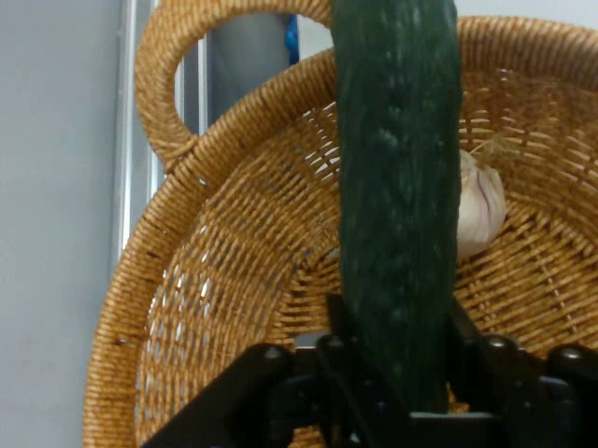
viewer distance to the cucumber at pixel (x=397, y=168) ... 13.6 cm
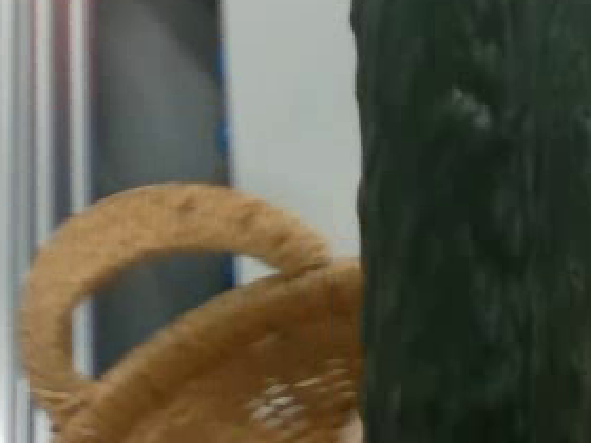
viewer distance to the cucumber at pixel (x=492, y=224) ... 13.7 cm
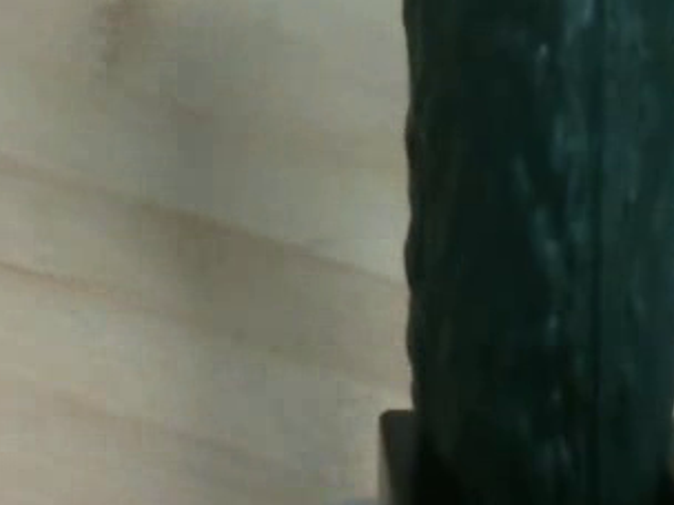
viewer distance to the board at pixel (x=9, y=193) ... 31.0 cm
